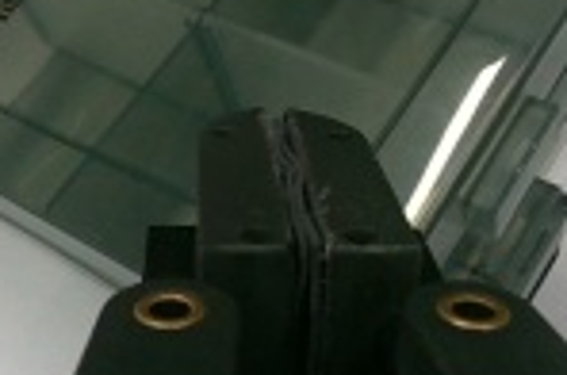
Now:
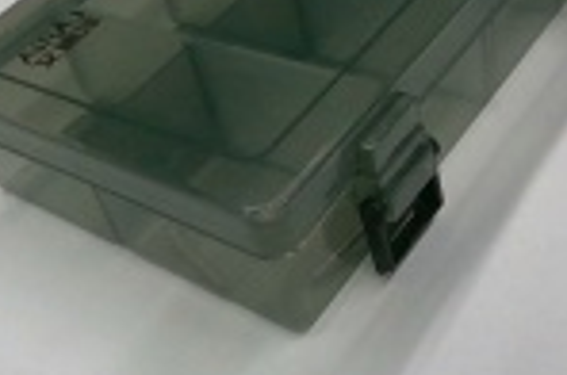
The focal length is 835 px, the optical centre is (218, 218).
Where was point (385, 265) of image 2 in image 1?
hidden
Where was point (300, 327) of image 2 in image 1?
out of view
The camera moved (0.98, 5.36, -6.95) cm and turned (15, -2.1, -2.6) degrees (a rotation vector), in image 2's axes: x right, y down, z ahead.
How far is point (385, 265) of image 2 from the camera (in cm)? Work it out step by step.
In image 1: hidden, so can't triangulate
Depth ≈ 20.4 cm
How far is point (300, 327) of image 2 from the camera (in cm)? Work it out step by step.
In image 1: out of view, so can't triangulate
Depth ≈ 20.4 cm
